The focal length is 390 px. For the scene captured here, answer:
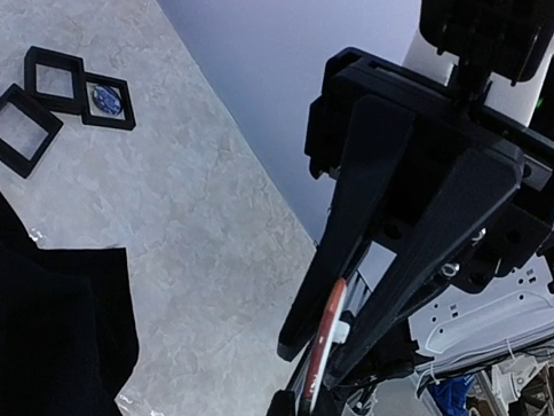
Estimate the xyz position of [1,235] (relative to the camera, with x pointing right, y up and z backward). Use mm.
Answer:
(-215, -22, -262)

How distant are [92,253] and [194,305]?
0.129m

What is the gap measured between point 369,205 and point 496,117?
2.36 inches

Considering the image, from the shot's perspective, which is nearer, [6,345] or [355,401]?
[6,345]

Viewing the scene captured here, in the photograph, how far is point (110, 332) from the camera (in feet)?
1.062

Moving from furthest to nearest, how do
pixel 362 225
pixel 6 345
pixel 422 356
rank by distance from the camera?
1. pixel 422 356
2. pixel 6 345
3. pixel 362 225

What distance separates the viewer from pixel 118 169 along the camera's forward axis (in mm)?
418

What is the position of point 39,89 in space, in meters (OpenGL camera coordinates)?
(-0.255, 0.124, -0.364)

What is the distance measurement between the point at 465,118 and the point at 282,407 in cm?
10.0

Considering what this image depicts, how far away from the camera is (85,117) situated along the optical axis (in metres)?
0.397

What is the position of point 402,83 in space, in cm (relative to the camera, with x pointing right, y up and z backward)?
(4.2, 4.2, -12.5)

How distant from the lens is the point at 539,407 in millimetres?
2926

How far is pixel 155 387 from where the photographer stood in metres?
0.340

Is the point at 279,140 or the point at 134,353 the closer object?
the point at 134,353

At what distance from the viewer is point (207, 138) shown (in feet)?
1.863

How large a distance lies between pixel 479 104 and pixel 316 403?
0.356 feet

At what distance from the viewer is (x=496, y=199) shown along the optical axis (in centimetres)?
10.0

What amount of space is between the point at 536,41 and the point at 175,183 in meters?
0.447

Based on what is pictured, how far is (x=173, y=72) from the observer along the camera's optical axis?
0.566m

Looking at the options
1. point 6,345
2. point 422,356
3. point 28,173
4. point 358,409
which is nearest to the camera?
point 6,345

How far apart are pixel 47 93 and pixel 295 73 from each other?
0.404 metres

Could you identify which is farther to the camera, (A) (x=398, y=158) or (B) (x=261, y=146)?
(B) (x=261, y=146)

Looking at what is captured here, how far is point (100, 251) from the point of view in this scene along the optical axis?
0.355 m
